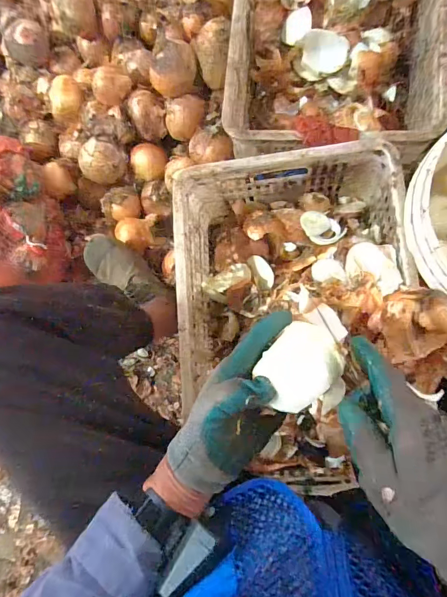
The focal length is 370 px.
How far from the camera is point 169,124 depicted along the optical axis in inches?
31.62

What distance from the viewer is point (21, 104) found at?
843mm

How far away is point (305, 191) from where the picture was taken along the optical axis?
69.5 centimetres

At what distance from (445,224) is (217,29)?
0.540 m

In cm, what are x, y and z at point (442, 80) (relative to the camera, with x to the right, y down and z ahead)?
(34.5, -34.2, 58.7)

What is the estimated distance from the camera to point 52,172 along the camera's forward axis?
87.4cm

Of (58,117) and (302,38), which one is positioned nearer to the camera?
(302,38)

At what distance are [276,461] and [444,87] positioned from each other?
2.181ft

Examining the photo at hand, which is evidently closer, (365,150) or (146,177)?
(365,150)

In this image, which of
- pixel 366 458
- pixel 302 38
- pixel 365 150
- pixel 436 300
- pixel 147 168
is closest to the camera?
pixel 366 458

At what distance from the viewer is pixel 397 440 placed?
299 mm

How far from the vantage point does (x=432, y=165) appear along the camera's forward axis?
18.78 inches

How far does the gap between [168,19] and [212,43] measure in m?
0.190

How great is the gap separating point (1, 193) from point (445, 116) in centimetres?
78.7

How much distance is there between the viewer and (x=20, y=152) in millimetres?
784

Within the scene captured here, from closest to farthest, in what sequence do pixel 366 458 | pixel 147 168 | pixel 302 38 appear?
pixel 366 458 → pixel 302 38 → pixel 147 168

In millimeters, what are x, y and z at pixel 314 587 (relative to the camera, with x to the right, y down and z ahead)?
(77, 245, 317)

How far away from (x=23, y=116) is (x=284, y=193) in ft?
2.093

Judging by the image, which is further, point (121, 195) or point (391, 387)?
point (121, 195)

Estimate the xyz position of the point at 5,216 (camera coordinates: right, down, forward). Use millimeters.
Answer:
(-422, -158, 724)

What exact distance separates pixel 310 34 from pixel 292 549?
81.8cm

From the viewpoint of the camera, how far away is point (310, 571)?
0.323 meters

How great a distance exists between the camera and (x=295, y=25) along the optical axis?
2.379 ft
